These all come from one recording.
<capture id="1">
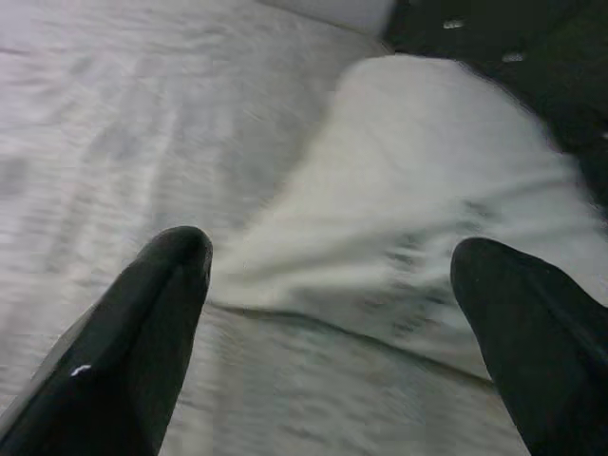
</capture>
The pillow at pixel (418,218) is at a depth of 304mm.
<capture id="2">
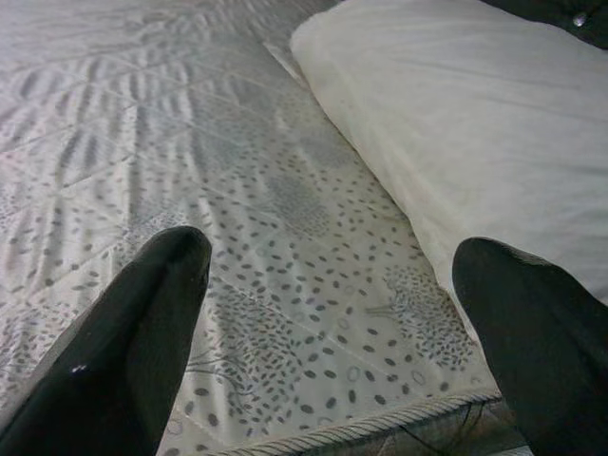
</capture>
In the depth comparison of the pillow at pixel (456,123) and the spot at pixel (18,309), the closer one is the spot at pixel (18,309).
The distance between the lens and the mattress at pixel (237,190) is 430mm.
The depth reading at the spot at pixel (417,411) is 273mm.
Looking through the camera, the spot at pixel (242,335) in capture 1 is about 311mm away.
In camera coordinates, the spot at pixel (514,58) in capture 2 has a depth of 394mm.
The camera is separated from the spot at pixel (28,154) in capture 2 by 430mm.
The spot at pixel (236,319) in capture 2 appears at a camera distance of 304mm.
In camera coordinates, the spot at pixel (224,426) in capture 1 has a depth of 256mm.
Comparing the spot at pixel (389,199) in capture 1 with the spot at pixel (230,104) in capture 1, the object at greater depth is the spot at pixel (230,104) in capture 1.
